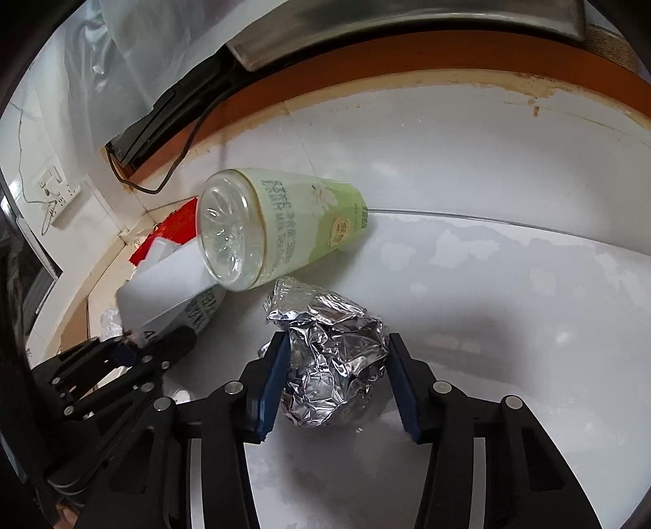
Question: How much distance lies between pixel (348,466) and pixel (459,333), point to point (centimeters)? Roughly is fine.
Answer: 10

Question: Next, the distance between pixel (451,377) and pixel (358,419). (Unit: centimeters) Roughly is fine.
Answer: 5

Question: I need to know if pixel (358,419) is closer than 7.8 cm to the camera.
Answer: no

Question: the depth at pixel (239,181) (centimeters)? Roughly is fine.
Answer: 12

